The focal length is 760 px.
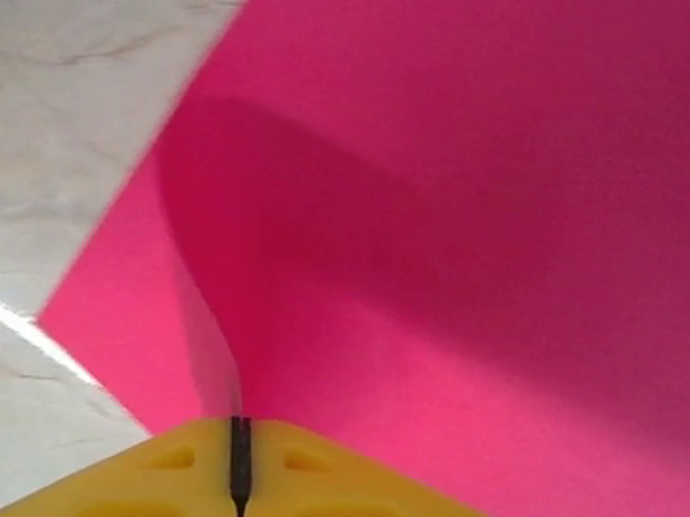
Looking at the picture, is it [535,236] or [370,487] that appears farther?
[535,236]

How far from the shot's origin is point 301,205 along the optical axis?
0.369 feet

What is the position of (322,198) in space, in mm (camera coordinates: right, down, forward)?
(-3, -9, 111)

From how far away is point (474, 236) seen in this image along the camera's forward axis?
107 mm

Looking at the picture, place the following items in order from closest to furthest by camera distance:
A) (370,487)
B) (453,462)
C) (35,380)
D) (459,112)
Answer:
(370,487)
(459,112)
(453,462)
(35,380)

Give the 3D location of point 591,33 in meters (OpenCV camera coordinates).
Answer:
(0.029, -0.027, 0.092)

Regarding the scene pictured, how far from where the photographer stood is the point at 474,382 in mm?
116

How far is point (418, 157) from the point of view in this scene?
104 millimetres

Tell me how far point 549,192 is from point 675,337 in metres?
0.025

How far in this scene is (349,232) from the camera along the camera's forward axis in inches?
4.41

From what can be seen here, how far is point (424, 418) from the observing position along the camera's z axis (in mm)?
122

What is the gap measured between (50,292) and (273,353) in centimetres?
4.5

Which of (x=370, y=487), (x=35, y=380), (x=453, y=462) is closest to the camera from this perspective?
(x=370, y=487)

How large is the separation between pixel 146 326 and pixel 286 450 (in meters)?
0.056

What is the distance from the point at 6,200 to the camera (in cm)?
13.0

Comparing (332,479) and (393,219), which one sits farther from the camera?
(393,219)

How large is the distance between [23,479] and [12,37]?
0.317ft

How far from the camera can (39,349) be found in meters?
0.142

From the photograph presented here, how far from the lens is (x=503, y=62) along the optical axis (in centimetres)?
9.6

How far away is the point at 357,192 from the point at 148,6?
0.136ft

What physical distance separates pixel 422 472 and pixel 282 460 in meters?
0.049

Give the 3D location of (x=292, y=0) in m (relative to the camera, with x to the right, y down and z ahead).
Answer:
(-0.007, -0.035, 0.100)

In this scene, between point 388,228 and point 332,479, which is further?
point 388,228
